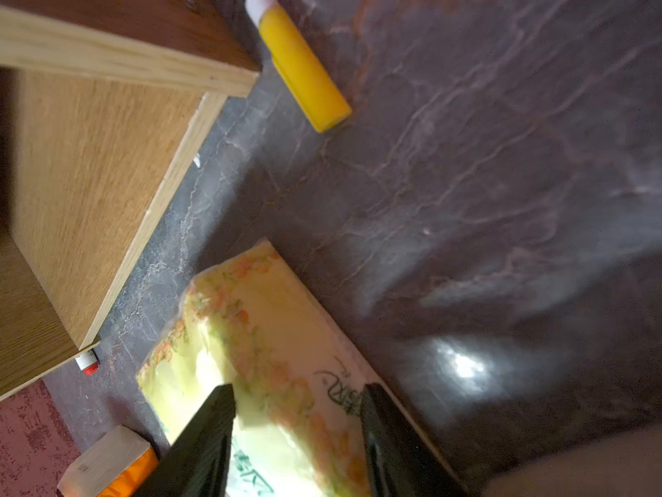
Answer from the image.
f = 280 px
[request] How much does the wrist need to advance for the fingertips to be even with the yellow highlighter?
[reply] 4.1 centimetres
[request] I need to point straight at the yellow highlighter. How much left/right, how much up/down?
[reply] right: 0.2 centimetres, then up: 9.3 centimetres
